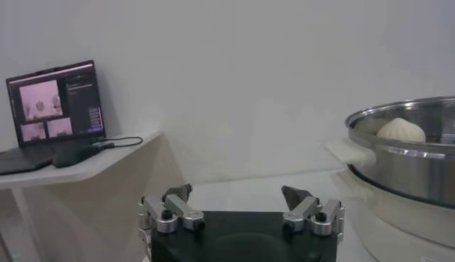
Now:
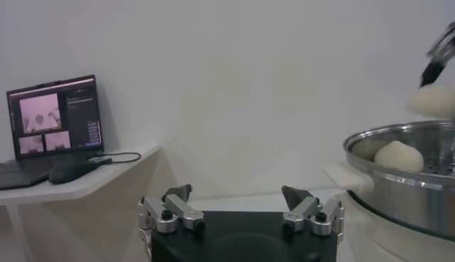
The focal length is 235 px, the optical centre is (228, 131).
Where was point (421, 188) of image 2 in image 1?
[424, 158]
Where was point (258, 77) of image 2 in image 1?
[259, 59]
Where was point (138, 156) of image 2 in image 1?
[140, 140]
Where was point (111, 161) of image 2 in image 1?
[113, 146]
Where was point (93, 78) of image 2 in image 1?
[92, 64]
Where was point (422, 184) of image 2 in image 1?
[424, 154]
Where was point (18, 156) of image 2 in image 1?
[21, 143]
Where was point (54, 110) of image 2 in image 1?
[54, 97]
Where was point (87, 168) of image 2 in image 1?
[90, 152]
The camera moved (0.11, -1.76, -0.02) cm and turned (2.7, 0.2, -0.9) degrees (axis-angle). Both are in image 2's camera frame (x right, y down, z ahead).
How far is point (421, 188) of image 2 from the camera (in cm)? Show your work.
Match in image 1: (424, 158)
Lens distortion: small
With the camera's turn undone = (424, 158) rotated by (-2.7, -0.2, 0.9) degrees = (423, 172)
Shift in y = 172 - 188 = -16 px
Pixels from centre = 172 - 131 = 41 px
Depth = (focal length × move down - pixels from centre × move ahead) / shift = (235 × (-1.76) - 41 × (-0.02)) / (-16) = (-413.6 - (-0.82)) / (-16) = -412.78 / (-16) = 25.8 cm
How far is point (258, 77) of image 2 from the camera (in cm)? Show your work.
Match in image 1: (259, 59)
Lens distortion: small
With the camera's turn undone = (259, 59) rotated by (-2.7, -0.2, 0.9) degrees = (259, 71)
Shift in y = 71 - 77 = -6 px, too small to triangulate
Depth by eye ≈ 70.2 cm
